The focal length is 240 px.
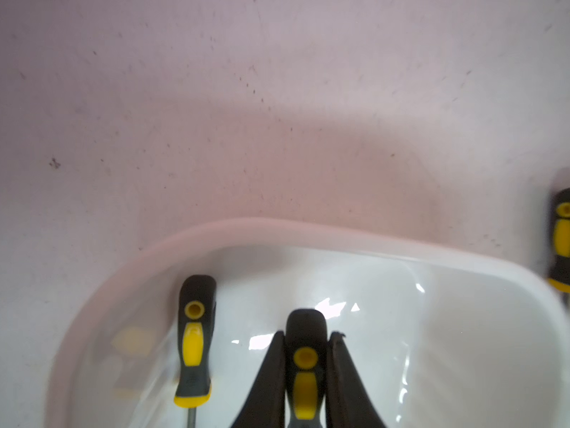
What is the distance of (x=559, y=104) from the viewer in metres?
0.131

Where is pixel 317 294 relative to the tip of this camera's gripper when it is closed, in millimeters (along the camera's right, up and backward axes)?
(11, 7, -38)

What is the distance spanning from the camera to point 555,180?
0.139m

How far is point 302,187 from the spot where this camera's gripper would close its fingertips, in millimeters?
69

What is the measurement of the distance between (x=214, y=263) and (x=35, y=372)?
10.0cm

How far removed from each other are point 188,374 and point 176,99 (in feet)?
0.403

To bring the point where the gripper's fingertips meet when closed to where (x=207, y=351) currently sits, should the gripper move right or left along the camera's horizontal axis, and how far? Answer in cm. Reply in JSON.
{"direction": "left", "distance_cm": 4.5}

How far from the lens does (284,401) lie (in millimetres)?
72

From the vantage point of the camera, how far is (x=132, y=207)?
4.79 inches

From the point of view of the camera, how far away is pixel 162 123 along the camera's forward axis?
0.117 metres

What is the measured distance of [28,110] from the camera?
113 millimetres

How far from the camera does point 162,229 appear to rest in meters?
0.124

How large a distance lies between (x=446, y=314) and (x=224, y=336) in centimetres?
12.3

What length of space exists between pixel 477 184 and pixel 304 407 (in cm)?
14.5

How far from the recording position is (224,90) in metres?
0.117

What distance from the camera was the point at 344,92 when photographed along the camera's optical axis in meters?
0.121

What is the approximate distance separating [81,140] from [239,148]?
0.228 ft

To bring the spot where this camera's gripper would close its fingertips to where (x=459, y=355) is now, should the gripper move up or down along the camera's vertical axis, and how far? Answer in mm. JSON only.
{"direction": "down", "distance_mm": 22}

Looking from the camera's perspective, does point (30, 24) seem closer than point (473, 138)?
Yes

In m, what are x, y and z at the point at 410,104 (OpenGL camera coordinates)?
(0.069, 0.056, -0.124)

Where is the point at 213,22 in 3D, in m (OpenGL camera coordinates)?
(-0.033, 0.083, -0.112)

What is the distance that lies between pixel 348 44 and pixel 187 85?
8.1 centimetres

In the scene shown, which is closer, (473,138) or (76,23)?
(76,23)

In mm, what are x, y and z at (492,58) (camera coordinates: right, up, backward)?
(118, 83, -124)
